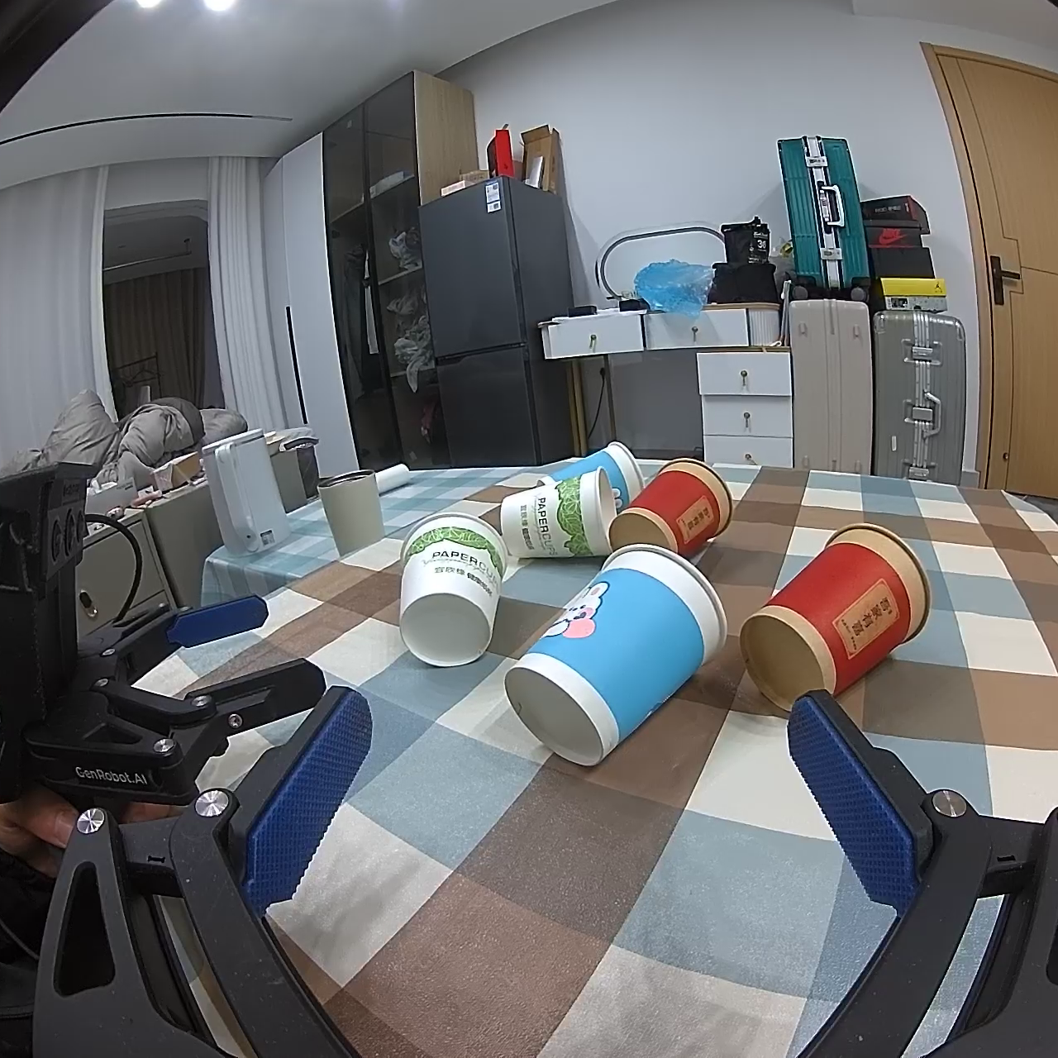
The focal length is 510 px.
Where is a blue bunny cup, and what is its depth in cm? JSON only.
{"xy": [615, 654], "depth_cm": 20.6}
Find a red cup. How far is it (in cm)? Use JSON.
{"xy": [838, 617], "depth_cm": 20.5}
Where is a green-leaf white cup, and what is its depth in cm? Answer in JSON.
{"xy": [451, 592], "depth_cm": 27.7}
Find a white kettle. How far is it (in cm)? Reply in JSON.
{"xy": [247, 493], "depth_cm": 80.4}
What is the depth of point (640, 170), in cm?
213.8
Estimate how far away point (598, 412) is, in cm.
281.8
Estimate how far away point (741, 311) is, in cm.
186.7
